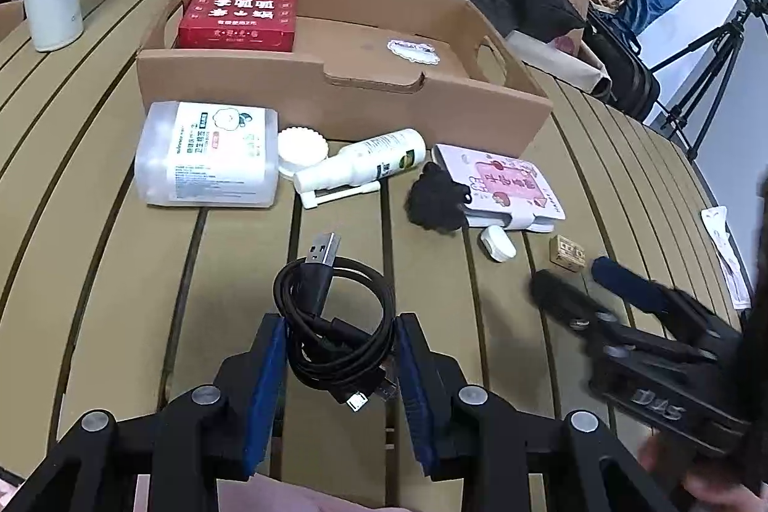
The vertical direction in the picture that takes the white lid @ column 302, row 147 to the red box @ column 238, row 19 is up.
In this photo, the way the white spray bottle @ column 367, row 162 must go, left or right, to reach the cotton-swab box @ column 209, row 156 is left.
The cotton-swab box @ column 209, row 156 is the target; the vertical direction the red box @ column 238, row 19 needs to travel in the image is down.
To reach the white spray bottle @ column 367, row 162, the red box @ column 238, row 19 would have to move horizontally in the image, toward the right.
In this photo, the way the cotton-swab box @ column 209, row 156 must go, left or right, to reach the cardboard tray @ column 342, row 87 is right.
